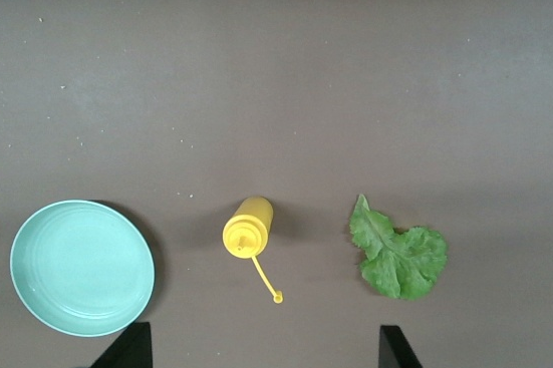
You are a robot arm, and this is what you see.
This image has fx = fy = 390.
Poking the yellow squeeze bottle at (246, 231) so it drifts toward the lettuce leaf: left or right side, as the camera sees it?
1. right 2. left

2.

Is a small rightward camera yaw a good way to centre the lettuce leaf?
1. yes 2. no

1.

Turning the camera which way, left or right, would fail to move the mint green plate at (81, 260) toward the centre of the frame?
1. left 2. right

2.

